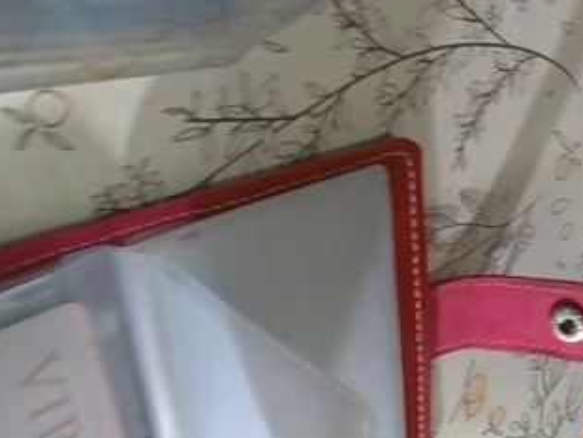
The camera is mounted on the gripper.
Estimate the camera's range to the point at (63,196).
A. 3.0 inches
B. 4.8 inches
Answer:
B. 4.8 inches
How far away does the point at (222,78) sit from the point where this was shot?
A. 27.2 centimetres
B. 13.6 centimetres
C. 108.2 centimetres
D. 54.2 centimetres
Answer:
B. 13.6 centimetres
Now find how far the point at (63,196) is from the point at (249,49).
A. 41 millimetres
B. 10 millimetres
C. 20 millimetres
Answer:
A. 41 millimetres
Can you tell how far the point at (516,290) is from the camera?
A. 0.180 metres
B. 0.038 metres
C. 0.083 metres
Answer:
A. 0.180 metres
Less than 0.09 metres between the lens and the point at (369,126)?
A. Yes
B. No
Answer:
B. No
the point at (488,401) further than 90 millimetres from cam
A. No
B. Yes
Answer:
B. Yes
